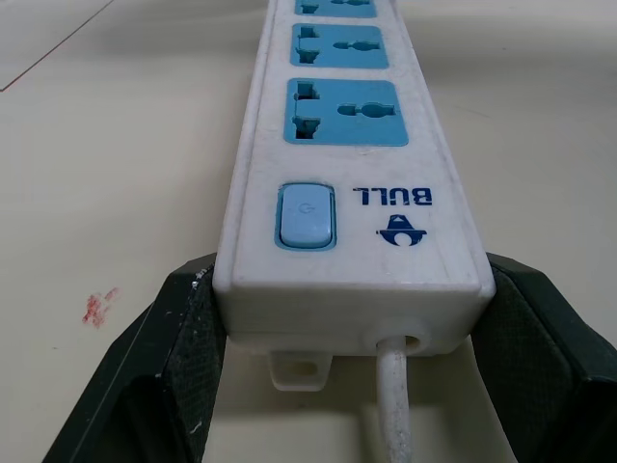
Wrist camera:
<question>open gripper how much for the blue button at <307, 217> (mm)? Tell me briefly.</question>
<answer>The breadth of the blue button at <307, 217> is about 11 mm.</answer>
